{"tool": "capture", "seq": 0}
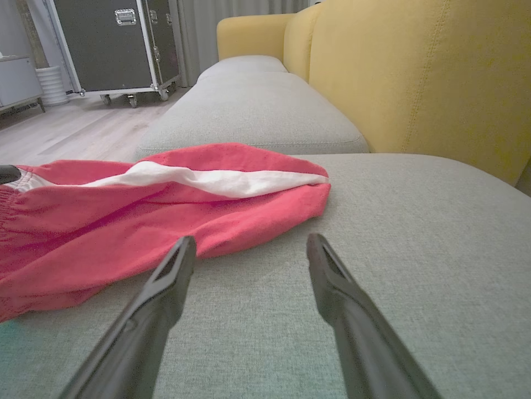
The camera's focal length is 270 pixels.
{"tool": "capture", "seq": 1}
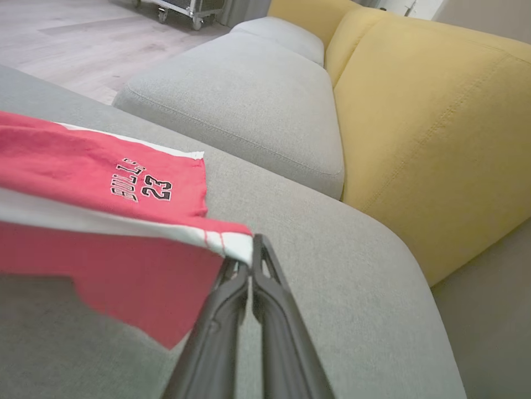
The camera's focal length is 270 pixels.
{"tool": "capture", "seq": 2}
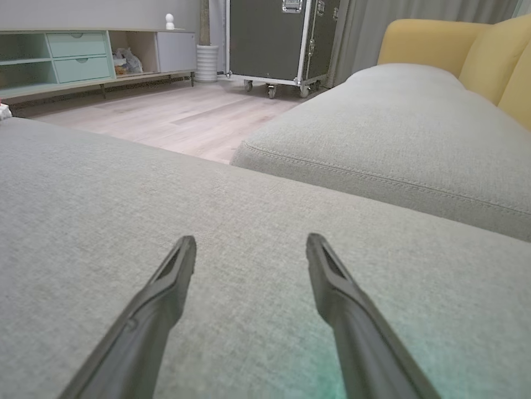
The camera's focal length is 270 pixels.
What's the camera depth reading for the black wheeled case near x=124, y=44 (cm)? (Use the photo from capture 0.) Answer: 225.8 cm
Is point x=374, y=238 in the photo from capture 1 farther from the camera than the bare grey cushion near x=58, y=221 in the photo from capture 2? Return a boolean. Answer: true
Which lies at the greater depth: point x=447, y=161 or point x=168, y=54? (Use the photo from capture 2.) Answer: point x=168, y=54
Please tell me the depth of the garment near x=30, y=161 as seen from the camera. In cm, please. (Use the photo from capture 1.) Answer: 24.1 cm
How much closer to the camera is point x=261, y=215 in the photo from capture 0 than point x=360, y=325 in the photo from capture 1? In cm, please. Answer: 6.0 cm
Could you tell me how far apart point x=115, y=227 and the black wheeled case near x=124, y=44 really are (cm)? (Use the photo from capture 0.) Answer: 266.0 cm
